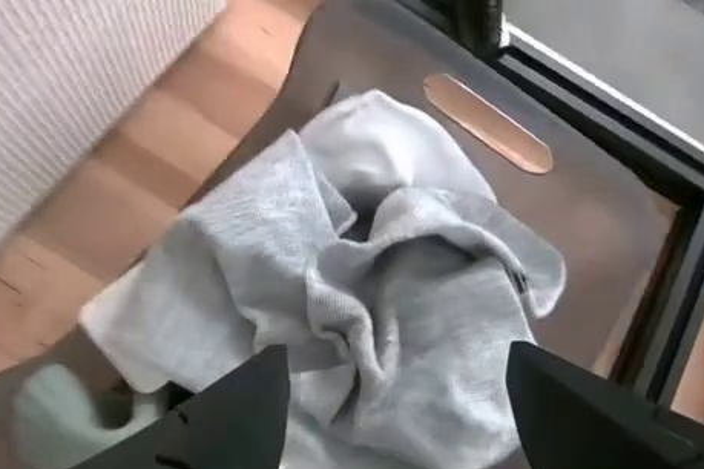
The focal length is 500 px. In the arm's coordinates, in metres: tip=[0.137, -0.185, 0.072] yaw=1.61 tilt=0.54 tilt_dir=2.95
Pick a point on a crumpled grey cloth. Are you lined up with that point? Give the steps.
Crumpled grey cloth: at (381, 291)
Spot straight below the gripper: (375, 358)
Gap right in the picture ≈ 0.003 m
Gap up in the picture ≈ 0.022 m
Picture right, in the arm's axes = (cos(yaw), sin(yaw)) = (cos(1.61), sin(1.61)) = (-0.039, 0.999)
Picture up, in the arm's axes = (-sin(yaw), cos(yaw)) = (-0.999, -0.039)
Move = gap right × picture right + gap up × picture up = 0.003 × (-0.039, 0.999) + 0.022 × (-0.999, -0.039) = (-0.022, 0.002) m
New position = tip + move = (0.137, -0.185) + (-0.022, 0.002) = (0.115, -0.183) m
Length of the move = √((-0.022)² + 0.002²) = 0.022 m
Lined up (within 0.02 m)? 0.022 ≥ 0.02, so no
